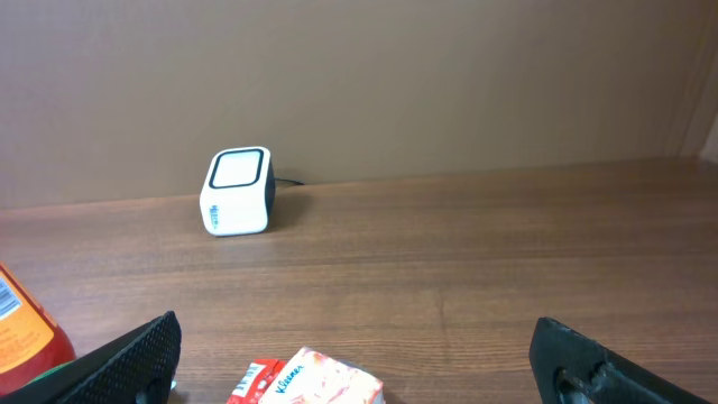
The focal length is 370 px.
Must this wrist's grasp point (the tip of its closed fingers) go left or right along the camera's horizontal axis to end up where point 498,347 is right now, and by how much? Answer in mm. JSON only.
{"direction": "right", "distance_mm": 119}

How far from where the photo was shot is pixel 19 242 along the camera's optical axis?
0.550 meters

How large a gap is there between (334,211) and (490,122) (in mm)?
290

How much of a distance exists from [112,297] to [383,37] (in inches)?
19.12

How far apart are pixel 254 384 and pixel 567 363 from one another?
0.845 ft

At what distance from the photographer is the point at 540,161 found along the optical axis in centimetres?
61.3

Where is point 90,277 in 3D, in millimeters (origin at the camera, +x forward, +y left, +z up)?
(449, 331, -96)

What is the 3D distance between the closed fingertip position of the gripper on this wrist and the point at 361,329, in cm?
25.3

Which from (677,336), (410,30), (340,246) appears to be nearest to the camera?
(677,336)

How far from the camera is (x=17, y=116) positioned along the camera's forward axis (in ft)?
1.957

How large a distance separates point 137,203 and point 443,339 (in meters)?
0.576

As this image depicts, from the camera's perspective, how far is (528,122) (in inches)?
23.00

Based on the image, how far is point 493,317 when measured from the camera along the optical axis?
332 millimetres

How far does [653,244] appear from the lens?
40.4cm

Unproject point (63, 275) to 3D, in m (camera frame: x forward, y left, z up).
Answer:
(0.458, 0.371, -0.095)

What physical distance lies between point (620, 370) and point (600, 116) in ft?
2.089

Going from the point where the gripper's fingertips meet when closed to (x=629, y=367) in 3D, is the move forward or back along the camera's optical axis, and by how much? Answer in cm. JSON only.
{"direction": "back", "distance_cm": 2.8}

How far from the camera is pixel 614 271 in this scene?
1.217 feet

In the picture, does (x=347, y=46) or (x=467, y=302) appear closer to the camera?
(x=467, y=302)

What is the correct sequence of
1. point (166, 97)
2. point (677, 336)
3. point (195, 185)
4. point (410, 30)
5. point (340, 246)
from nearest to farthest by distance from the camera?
point (677, 336) < point (340, 246) < point (410, 30) < point (166, 97) < point (195, 185)

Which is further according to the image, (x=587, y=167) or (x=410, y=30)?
(x=587, y=167)

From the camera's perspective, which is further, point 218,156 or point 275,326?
point 218,156

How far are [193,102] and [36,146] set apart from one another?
0.981ft

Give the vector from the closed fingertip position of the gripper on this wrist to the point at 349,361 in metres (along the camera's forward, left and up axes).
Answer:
(0.207, 0.005, -0.099)

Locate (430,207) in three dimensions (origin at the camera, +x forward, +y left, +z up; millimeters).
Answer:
(528, -108, -9)

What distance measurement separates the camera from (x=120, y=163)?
2.074 feet

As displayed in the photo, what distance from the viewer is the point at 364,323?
0.339 metres
